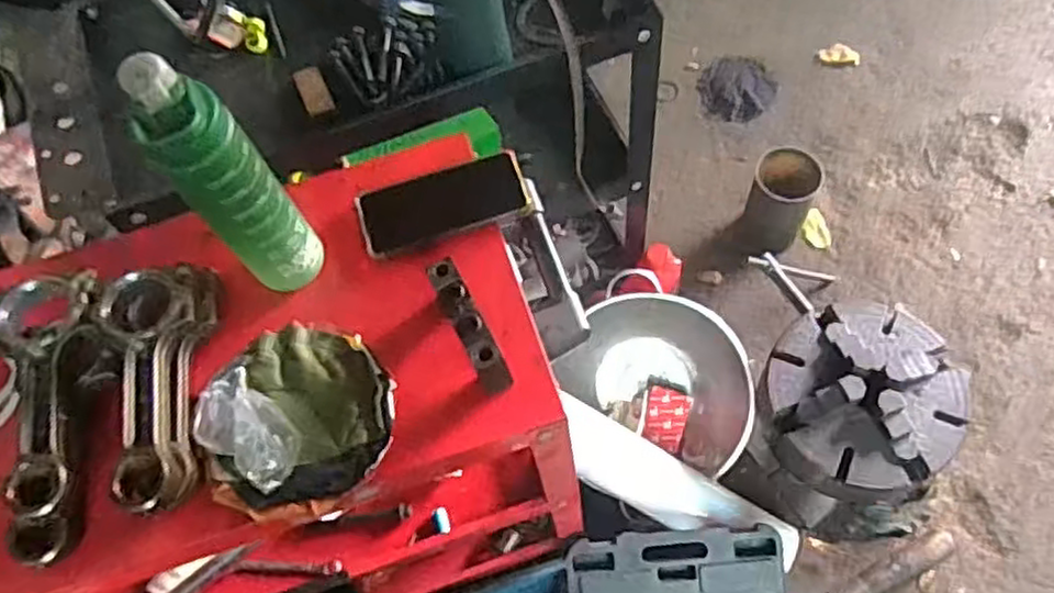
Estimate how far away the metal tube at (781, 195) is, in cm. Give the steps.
Edge pixels: (799, 148), (752, 254)
Physical size ≈ 22.2 cm
Size in the image = √((799 - 752)² + (254 - 148)²) = 116 px
Focal length ≈ 770 px
Depth = focal length × physical size / size in the image = 770 × 22.2 / 116 = 147.4 cm
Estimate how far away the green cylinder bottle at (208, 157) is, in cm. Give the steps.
Edge pixels: (129, 56), (301, 290)
Physical size ≈ 24.0 cm
Size in the image = √((301 - 129)² + (290 - 56)²) = 290 px
Depth = focal length × physical size / size in the image = 770 × 24.0 / 290 = 63.7 cm
